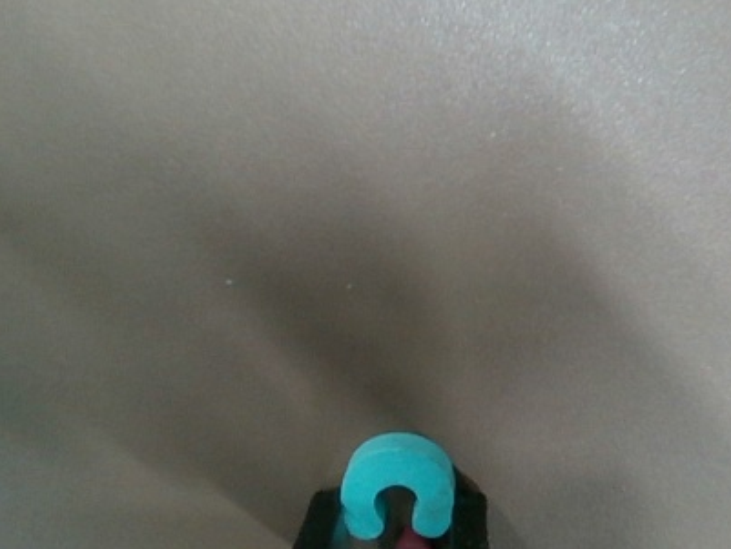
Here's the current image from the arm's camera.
Q1. what depth is pixel <704, 270> at
A1. 13.5 cm.

Q2. Pixel <64, 336> and pixel <711, 217>: which one is nearer to the camera?
A2. Pretty sure it's pixel <711, 217>.

Q3. Depth reading at pixel <555, 427>?
A3. Looks like 14.7 cm.

